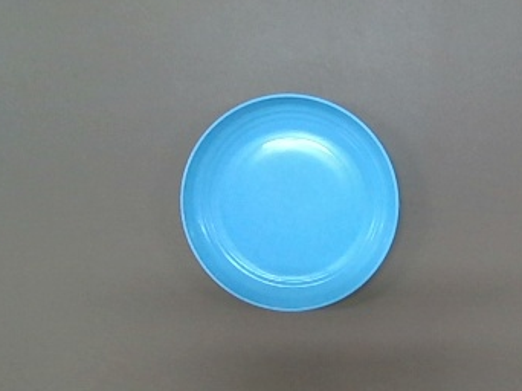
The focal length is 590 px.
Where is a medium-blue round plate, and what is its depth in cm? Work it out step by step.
Position in the image: (290, 200)
Opposite edges: (180, 202), (399, 202)
Apparent span = 399 - 180 = 219 px
Physical span ≈ 19.8 cm
Distance = focal length · physical span / apparent span = 590 · 19.8 / 219 = 53.3 cm
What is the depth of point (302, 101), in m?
0.53
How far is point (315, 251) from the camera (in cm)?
55.7
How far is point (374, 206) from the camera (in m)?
0.55
